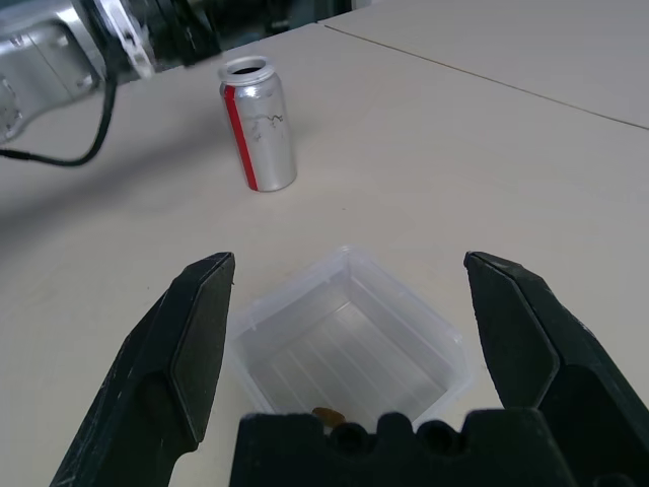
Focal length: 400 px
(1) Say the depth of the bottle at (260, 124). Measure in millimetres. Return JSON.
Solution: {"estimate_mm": 351}
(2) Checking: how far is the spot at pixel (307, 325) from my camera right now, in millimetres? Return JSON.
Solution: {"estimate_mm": 282}
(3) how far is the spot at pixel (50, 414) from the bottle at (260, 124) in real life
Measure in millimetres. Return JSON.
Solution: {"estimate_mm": 264}
